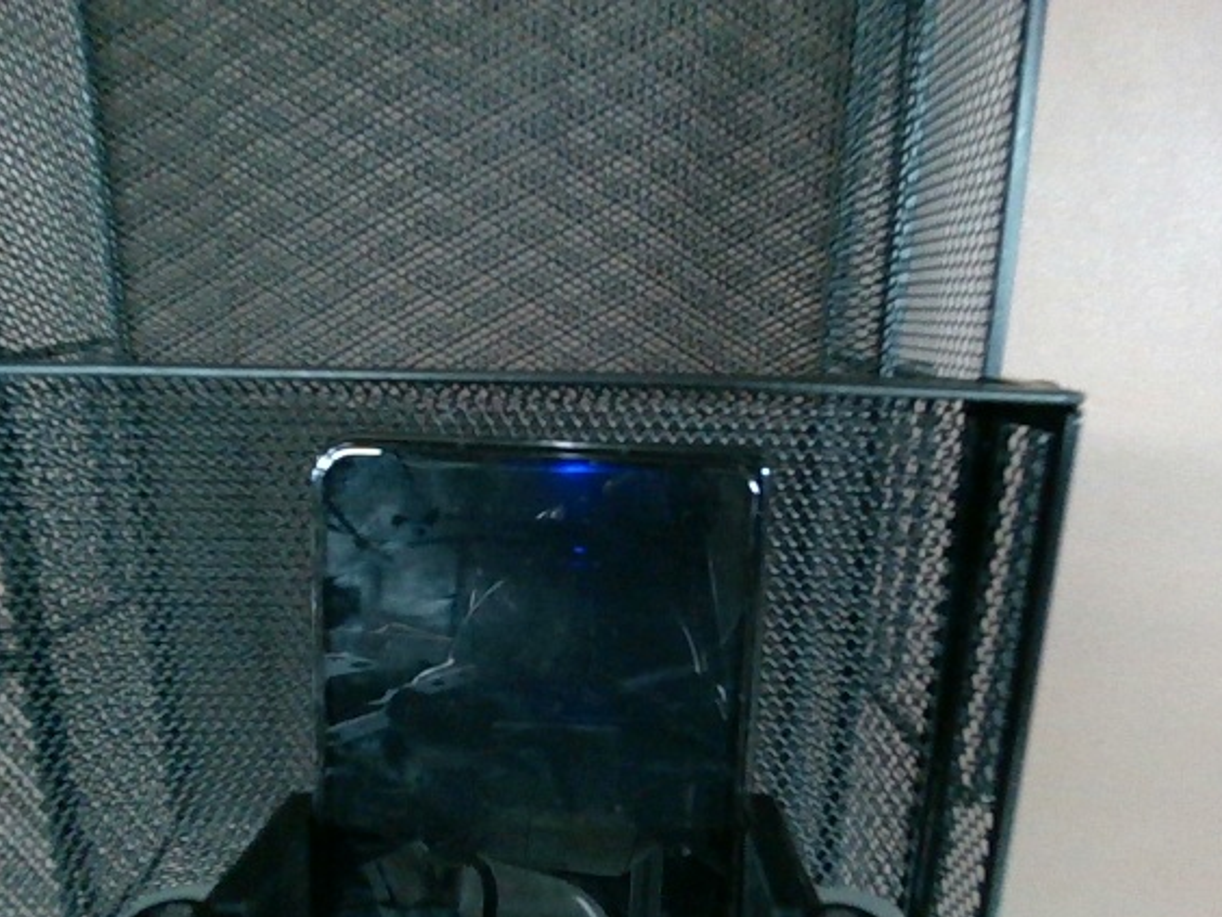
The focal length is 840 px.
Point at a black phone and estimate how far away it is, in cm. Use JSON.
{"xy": [540, 608], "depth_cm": 13.6}
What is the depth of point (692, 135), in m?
0.26
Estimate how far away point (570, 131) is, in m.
0.26
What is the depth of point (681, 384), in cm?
13.9
